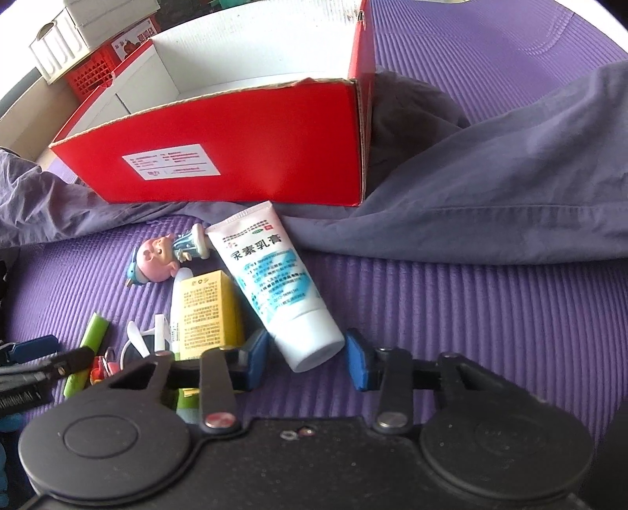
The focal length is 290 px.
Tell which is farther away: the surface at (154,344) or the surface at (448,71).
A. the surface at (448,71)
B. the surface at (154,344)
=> A
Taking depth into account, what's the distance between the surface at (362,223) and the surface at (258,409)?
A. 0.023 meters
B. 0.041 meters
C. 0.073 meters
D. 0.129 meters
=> D
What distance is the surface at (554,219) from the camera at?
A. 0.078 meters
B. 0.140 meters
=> B
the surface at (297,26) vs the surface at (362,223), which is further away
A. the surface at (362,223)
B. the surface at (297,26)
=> B
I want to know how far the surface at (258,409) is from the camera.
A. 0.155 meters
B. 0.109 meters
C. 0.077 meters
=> A
